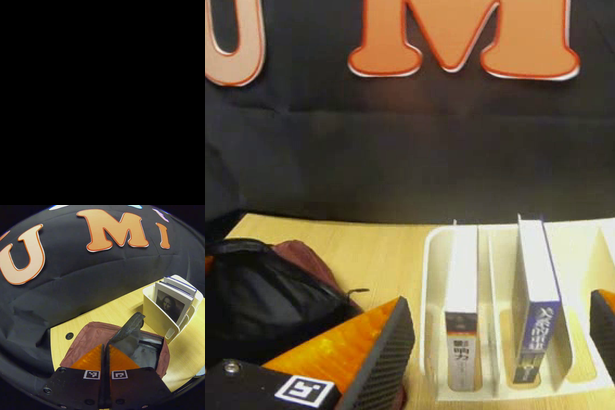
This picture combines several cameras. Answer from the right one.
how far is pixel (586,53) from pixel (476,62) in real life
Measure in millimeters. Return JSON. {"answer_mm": 173}
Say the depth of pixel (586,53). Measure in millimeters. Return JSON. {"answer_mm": 427}
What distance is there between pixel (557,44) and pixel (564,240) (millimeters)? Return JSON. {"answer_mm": 337}
